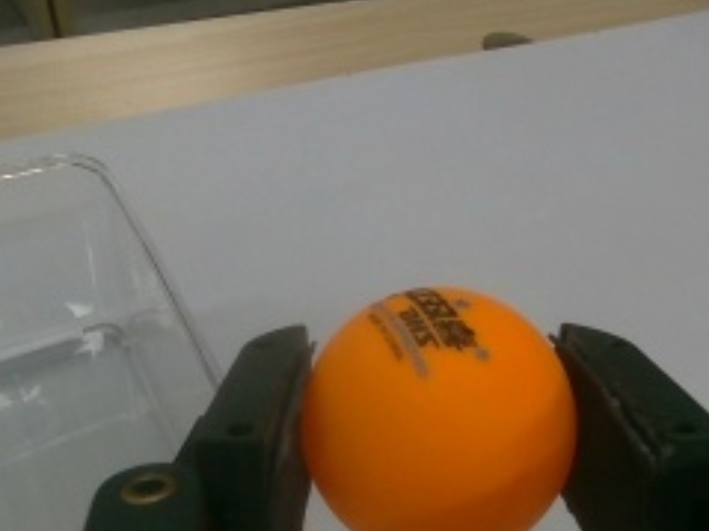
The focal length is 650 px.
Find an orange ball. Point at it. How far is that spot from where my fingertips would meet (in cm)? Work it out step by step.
Where the fingertips would meet: at (426, 381), depth ≈ 11.4 cm
Orange ball: at (437, 410), depth ≈ 6.8 cm
Forward = object depth - fingertip depth = 6.8 - 11.4 = -4.6 cm
Right of the fingertips ≈ -0.3 cm
Down from the fingertips ≈ 0.0 cm
Total distance = √(forward² + right² + down²) = √((-4.6)² + (-0.3)² + 0.0²) = 4.6 cm
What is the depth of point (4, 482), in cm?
19.8
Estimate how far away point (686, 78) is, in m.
0.43
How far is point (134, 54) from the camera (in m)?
0.36
